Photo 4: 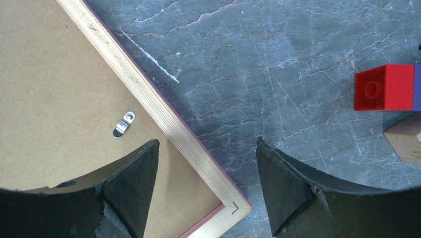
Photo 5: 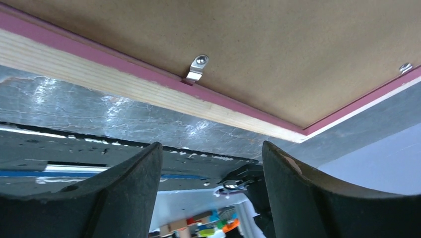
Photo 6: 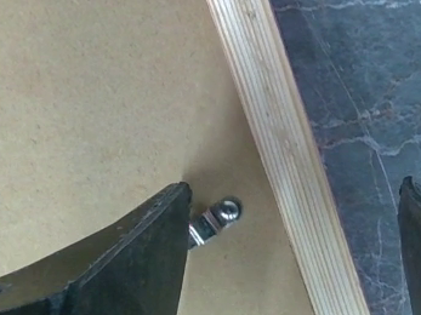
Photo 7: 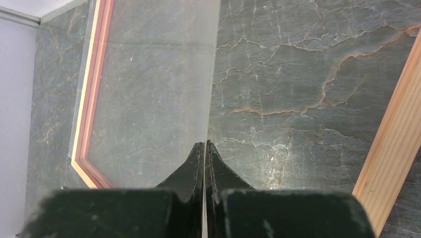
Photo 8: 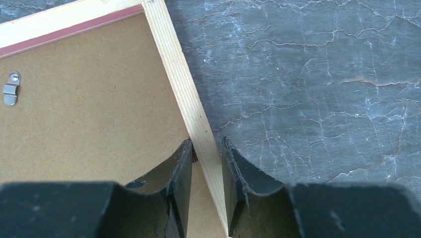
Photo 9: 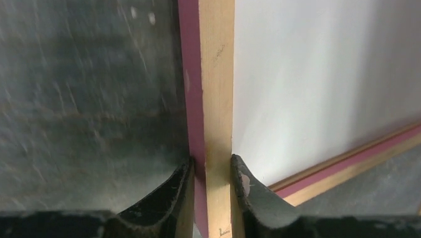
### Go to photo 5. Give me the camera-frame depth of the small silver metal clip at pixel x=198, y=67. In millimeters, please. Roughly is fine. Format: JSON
{"answer_mm": 128}

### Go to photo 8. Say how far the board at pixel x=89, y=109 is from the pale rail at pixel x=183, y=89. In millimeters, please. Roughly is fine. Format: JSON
{"answer_mm": 72}

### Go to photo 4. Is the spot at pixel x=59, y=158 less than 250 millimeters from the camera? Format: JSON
{"answer": true}

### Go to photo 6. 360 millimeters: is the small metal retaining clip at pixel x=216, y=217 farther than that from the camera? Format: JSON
{"answer": false}

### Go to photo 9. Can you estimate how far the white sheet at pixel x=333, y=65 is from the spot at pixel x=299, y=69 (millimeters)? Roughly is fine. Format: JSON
{"answer_mm": 32}

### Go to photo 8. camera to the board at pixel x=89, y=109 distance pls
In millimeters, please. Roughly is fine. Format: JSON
{"answer_mm": 158}

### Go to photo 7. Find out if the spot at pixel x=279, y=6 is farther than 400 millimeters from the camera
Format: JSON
{"answer": false}

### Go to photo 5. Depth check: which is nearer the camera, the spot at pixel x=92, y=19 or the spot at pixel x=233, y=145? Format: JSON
{"answer": "spot at pixel x=92, y=19"}

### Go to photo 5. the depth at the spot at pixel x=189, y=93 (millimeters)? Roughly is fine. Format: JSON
{"answer_mm": 136}

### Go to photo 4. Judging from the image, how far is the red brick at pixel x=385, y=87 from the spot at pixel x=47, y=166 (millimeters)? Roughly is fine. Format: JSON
{"answer_mm": 261}

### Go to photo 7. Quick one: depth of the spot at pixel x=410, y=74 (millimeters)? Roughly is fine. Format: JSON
{"answer_mm": 136}

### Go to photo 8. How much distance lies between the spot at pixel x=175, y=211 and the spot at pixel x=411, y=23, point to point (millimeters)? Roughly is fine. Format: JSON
{"answer_mm": 238}

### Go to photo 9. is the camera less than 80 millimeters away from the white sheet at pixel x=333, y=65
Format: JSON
{"answer": false}

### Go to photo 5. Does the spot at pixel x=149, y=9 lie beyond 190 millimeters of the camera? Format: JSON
{"answer": false}

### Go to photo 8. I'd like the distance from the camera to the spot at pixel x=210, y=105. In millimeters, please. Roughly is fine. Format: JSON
{"answer_mm": 166}

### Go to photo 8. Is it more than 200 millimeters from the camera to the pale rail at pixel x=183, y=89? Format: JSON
{"answer": false}

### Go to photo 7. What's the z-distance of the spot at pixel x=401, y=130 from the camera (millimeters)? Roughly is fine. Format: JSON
{"answer_mm": 135}

